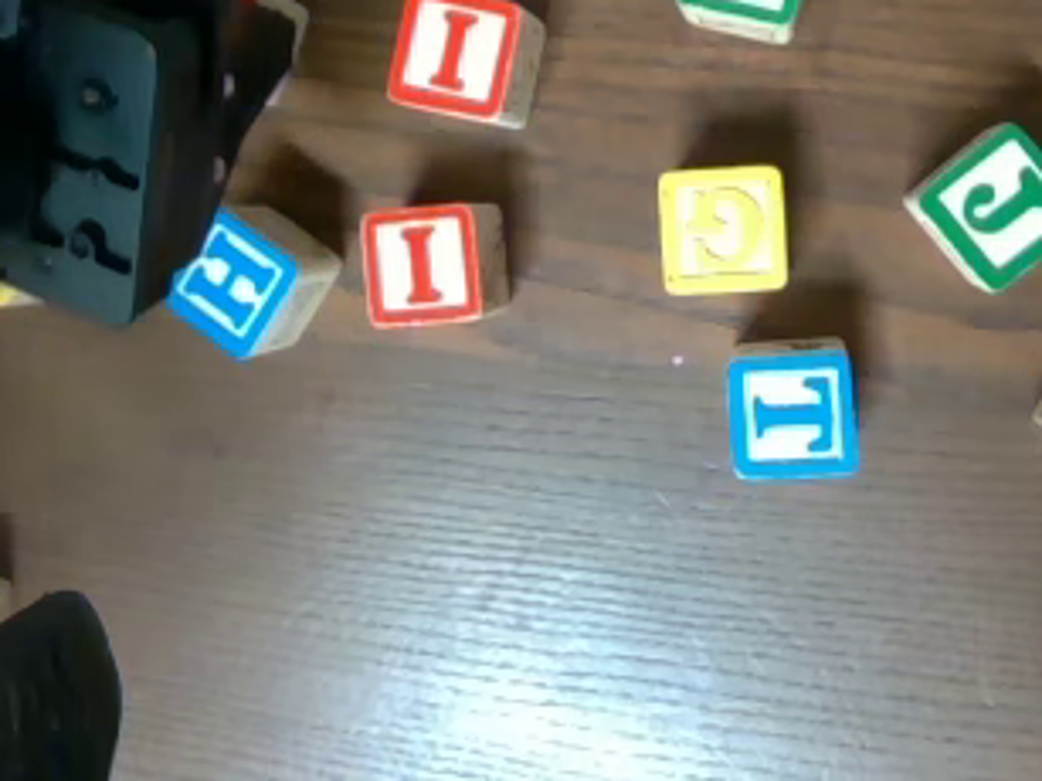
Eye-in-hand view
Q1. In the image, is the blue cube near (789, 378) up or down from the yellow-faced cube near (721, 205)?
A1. Down

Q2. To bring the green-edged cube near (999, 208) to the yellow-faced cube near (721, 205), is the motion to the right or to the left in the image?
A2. Left

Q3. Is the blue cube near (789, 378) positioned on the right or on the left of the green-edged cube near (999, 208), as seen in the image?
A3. Left

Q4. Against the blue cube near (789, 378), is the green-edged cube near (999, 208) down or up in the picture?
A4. Up

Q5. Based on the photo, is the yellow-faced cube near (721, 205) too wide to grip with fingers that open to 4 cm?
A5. No

